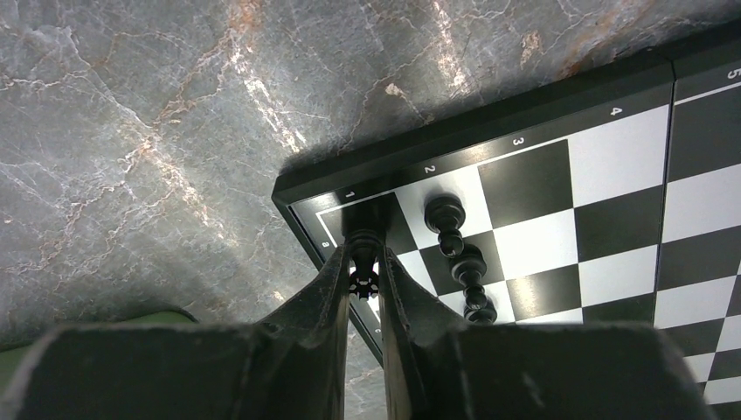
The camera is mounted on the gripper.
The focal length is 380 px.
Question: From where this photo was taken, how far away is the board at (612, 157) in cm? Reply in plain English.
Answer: The board at (612, 157) has a depth from the camera of 13.3 centimeters.

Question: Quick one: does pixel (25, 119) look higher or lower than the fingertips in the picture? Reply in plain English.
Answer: In the picture, pixel (25, 119) appears higher than the fingertips.

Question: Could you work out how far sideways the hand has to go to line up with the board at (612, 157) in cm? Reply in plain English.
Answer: The left/right gap between the gripper fingers and the board at (612, 157) measures 8.9 centimeters to the right.

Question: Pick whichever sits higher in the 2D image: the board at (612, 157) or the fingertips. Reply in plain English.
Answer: The board at (612, 157) is higher in the 2D image.

